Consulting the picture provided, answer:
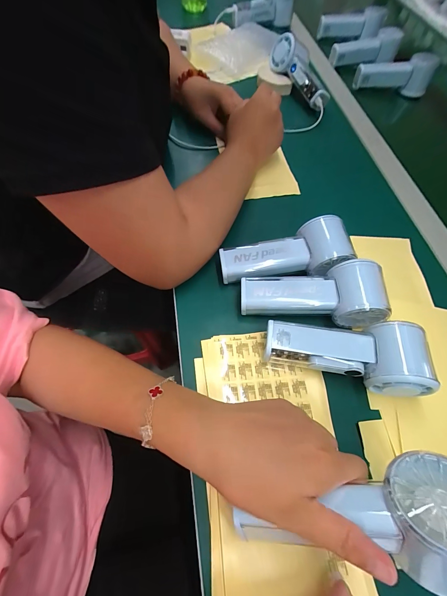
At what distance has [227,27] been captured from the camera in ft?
2.150

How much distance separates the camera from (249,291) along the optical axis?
29.2cm

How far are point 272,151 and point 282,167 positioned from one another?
2.8 cm

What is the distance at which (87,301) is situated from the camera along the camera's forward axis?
43.8 centimetres

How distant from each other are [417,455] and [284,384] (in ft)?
0.378

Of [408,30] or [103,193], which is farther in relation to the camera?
[408,30]

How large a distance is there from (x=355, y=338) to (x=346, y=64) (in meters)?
0.662

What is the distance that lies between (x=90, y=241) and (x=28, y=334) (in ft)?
0.333

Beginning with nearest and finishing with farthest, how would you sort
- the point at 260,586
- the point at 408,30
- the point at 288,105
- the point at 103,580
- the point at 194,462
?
1. the point at 194,462
2. the point at 260,586
3. the point at 103,580
4. the point at 288,105
5. the point at 408,30

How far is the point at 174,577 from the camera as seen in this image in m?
0.305

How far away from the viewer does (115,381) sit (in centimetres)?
21.2

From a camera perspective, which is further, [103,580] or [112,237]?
[103,580]

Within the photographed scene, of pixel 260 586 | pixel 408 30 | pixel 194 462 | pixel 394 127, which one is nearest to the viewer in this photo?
pixel 194 462

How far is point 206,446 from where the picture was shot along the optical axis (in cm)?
17.3

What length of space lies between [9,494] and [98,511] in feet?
0.661

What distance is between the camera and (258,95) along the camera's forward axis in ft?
1.228

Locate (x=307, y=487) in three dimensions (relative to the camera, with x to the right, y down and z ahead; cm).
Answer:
(4.9, 11.1, 15.9)

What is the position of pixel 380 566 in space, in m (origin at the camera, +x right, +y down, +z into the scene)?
(0.080, 0.138, 0.139)

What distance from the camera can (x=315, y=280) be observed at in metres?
0.293

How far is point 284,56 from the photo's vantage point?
495 millimetres

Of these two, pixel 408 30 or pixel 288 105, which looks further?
pixel 408 30

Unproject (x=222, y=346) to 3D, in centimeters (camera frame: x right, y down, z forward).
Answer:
(-0.1, 5.0, 28.3)

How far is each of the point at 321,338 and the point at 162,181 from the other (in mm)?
207
